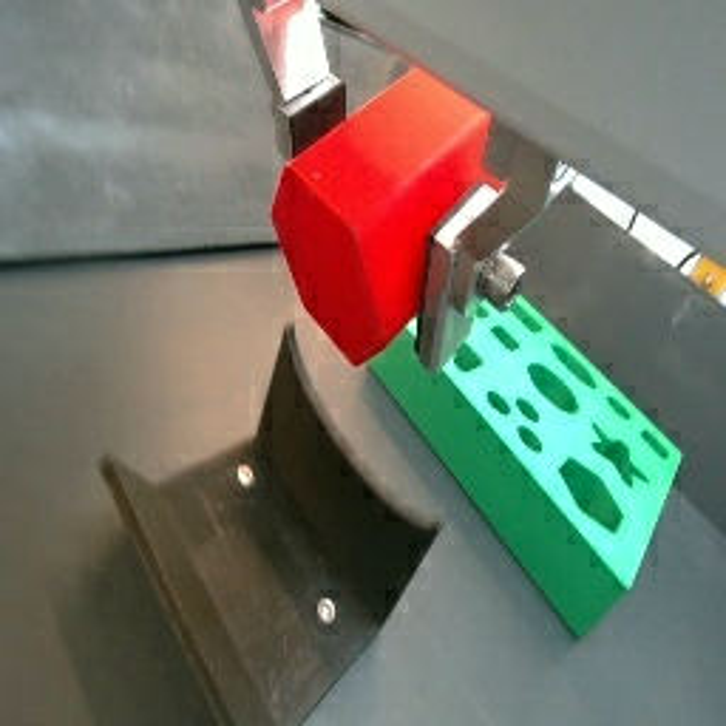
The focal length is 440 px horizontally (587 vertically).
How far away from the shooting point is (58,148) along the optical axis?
32.3 centimetres

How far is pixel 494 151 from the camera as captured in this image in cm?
10.2

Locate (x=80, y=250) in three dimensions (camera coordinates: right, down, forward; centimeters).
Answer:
(-20.5, -6.3, 32.8)

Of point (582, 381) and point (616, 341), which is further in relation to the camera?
point (616, 341)

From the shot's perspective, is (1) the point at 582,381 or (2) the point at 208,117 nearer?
(2) the point at 208,117

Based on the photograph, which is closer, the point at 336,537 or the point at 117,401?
the point at 336,537

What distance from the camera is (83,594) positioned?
0.659ft

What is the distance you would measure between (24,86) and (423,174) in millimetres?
340

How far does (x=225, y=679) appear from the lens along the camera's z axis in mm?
175

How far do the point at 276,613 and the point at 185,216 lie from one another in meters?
0.277

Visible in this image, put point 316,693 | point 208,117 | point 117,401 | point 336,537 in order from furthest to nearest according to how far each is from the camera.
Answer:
point 208,117, point 117,401, point 336,537, point 316,693

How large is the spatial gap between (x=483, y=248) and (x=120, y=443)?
231 millimetres

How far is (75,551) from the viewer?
210 millimetres

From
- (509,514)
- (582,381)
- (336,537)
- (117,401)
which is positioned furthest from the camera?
(582,381)

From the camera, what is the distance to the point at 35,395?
0.252 meters

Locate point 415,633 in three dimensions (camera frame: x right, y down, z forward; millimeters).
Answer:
(35, 119, 257)

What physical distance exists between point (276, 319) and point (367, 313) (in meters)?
0.283

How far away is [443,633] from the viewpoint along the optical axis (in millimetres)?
265

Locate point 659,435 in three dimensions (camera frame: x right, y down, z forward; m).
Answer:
(0.310, 0.055, 0.446)

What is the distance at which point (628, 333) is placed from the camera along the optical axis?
52.4 cm

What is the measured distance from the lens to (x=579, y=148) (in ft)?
0.215

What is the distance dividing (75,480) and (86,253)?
0.521 ft

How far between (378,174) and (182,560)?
17.3 centimetres
